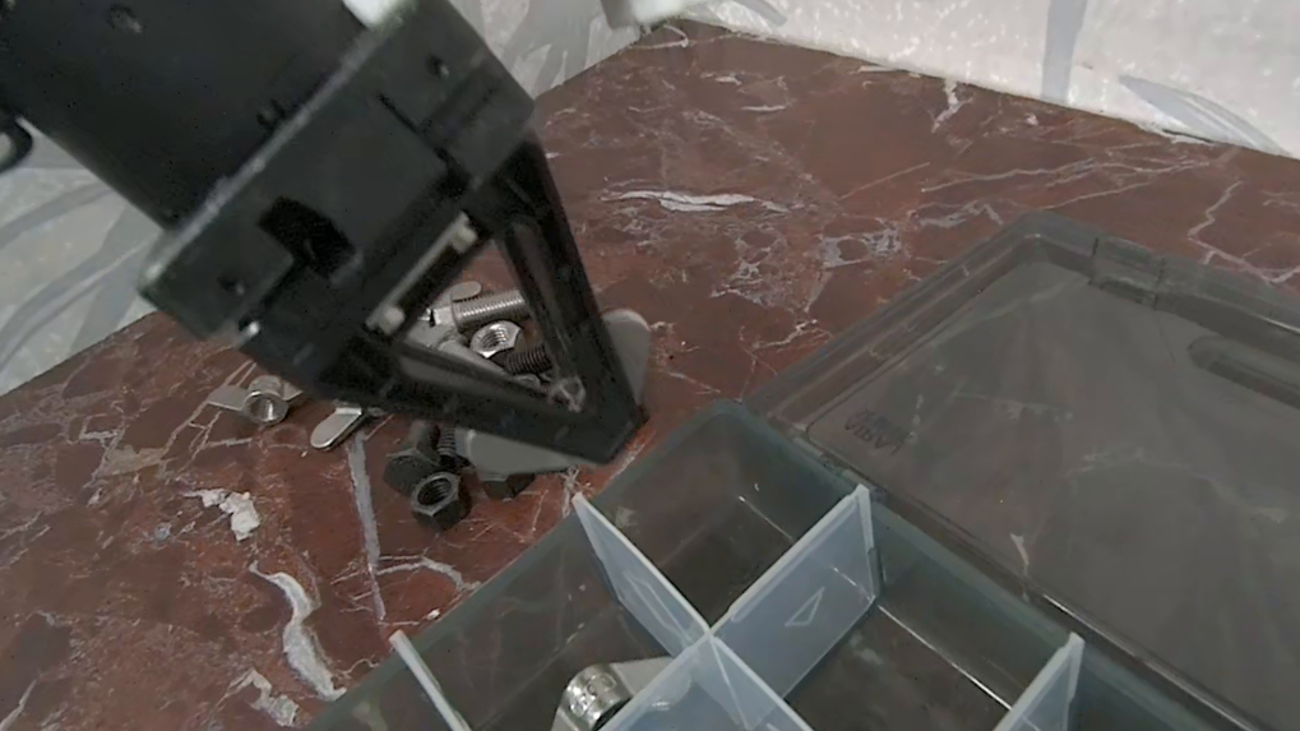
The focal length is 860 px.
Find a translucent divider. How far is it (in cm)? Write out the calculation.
Location: (810, 598)
Endpoints: (747, 663), (870, 536)
Apparent size = √((870 − 747)² + (663 − 536)²) = 177 px
Physical size ≈ 5.4 cm
Depth = focal length × physical size ÷ apparent size = 860 × 5.4 ÷ 177 = 26.2 cm
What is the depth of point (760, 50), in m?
0.66
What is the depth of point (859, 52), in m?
0.64
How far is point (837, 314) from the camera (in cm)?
41.7
